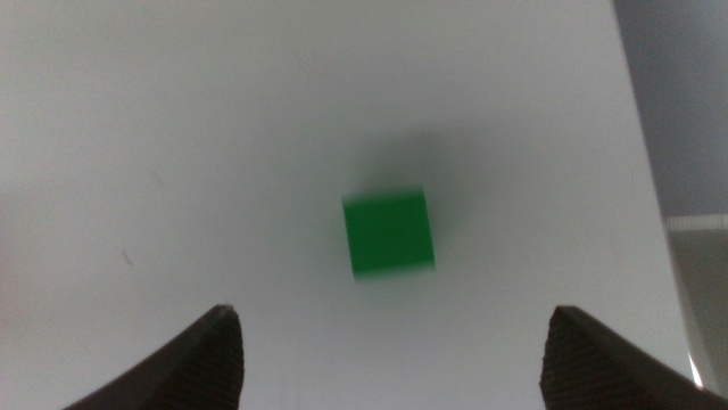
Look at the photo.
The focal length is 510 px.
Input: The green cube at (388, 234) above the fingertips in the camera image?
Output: Yes.
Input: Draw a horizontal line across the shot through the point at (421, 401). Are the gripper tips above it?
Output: Yes.
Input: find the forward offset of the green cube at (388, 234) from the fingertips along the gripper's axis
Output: Looking down the gripper's axis, the fingertips are behind the green cube at (388, 234) by 0.173 m.
